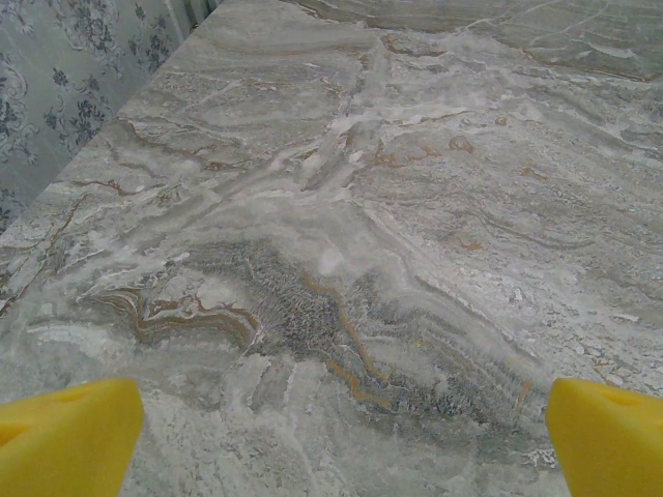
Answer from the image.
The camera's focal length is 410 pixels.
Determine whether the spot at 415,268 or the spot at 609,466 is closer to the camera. The spot at 609,466
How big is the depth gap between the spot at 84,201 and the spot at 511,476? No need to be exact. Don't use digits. Ten centimetres
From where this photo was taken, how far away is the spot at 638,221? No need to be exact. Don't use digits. Nineteen centimetres
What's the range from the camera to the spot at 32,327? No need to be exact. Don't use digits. Eighteen centimetres
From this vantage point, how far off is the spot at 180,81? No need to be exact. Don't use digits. Thirty centimetres
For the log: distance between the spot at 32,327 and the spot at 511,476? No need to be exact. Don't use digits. Twenty centimetres
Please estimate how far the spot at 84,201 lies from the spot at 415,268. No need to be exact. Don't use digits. Nineteen centimetres
